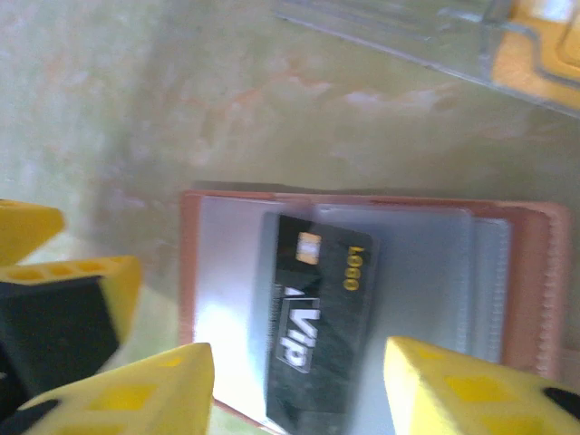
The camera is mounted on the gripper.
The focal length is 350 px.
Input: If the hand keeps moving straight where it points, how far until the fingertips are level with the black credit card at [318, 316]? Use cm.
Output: about 3.9 cm
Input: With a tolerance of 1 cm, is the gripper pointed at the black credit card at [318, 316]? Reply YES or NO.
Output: NO
